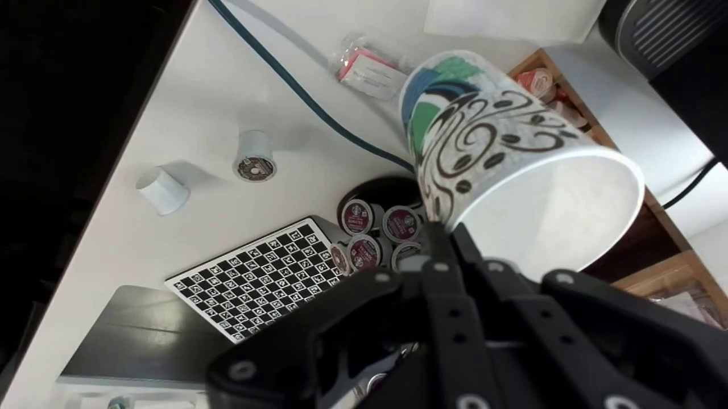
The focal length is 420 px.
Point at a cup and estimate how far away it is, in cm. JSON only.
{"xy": [542, 191], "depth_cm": 20.5}
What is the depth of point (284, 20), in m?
0.399
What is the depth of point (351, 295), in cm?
11.1
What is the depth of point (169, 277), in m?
0.735
